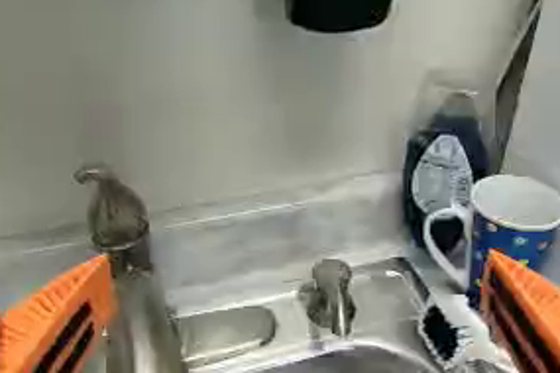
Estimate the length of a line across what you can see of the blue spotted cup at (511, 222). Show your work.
Actual span ≈ 14.0 cm
Edges: (442, 269), (556, 192)
Span in pixels = √((556 − 442)² + (269 − 192)²) = 138 px
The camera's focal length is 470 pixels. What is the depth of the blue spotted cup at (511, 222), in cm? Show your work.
Distance from the camera = focal length × actual span ÷ span in pixels = 470 × 14.0 ÷ 138 = 47.7 cm
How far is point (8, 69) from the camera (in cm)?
40.6
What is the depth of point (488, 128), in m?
0.495
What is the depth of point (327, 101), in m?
0.509
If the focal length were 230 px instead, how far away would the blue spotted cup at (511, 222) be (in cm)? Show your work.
Distance from the camera = focal length × actual span ÷ span in pixels = 230 × 14.0 ÷ 138 = 23.3 cm
